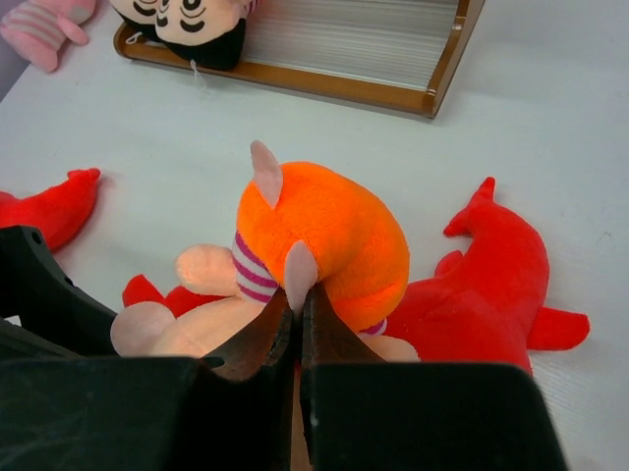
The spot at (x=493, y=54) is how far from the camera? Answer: approximately 424 mm
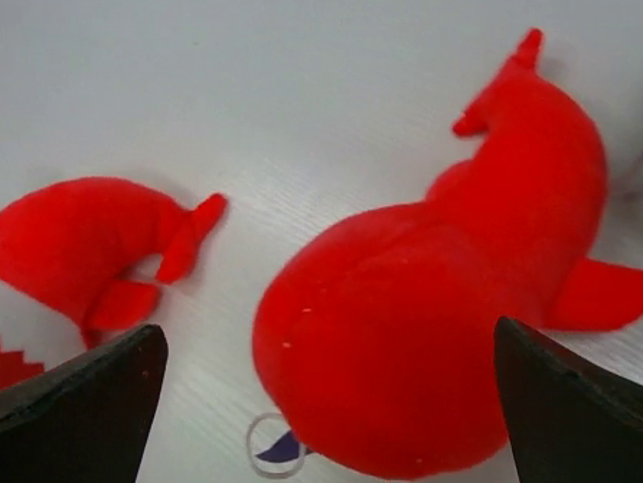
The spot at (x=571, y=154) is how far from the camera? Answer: approximately 235 mm
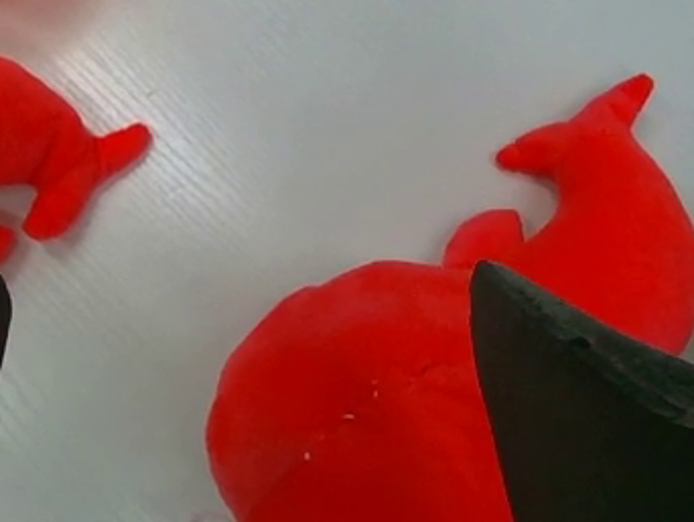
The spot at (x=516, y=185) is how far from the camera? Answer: approximately 336 mm
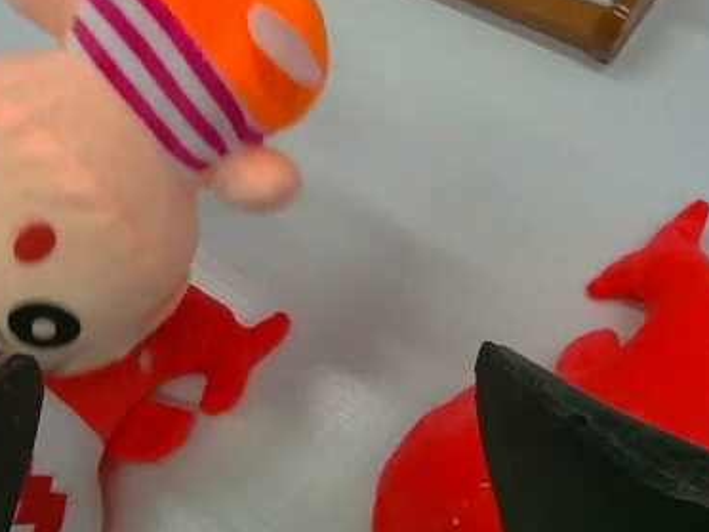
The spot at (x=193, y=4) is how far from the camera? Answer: approximately 223 mm
